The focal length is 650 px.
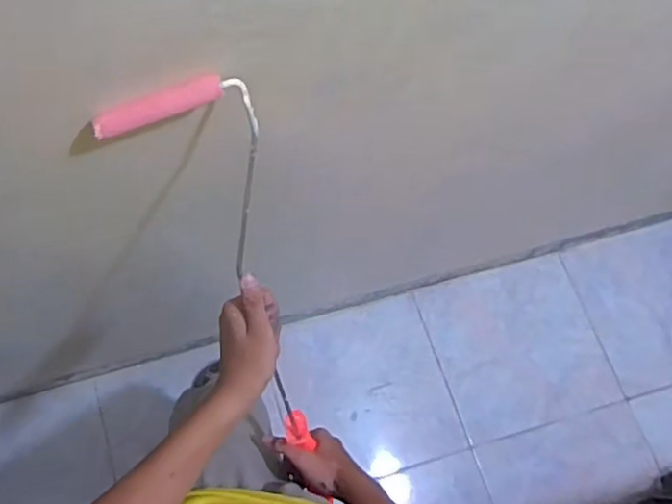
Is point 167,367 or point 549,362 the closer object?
point 167,367

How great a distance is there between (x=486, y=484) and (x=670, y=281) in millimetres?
732

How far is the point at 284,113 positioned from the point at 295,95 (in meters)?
0.019

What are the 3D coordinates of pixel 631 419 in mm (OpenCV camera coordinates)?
(691, 399, 1685)

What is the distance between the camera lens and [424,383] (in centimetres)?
161.6

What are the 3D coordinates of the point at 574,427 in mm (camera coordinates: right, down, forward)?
(554, 415, 1654)

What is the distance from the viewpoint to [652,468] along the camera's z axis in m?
1.665

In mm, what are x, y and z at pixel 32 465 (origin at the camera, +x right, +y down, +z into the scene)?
(-651, 458, 1326)

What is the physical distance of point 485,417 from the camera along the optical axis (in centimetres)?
163.4

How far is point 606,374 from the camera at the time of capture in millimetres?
1702

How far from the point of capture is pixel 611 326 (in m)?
1.749

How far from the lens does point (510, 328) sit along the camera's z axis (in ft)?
5.585

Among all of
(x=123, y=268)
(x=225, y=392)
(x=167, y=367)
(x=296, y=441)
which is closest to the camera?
(x=225, y=392)

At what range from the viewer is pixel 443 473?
5.136 feet

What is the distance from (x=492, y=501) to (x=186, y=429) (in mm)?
1134

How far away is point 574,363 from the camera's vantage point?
1695mm

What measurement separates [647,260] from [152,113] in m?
1.603

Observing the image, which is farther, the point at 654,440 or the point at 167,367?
the point at 654,440

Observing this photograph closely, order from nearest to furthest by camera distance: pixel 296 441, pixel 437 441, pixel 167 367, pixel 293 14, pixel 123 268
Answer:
pixel 293 14
pixel 296 441
pixel 123 268
pixel 167 367
pixel 437 441

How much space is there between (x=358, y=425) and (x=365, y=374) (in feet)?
0.393

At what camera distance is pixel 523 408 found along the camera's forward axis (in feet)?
5.435

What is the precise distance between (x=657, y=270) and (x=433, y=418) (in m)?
0.720

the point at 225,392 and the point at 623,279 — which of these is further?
the point at 623,279
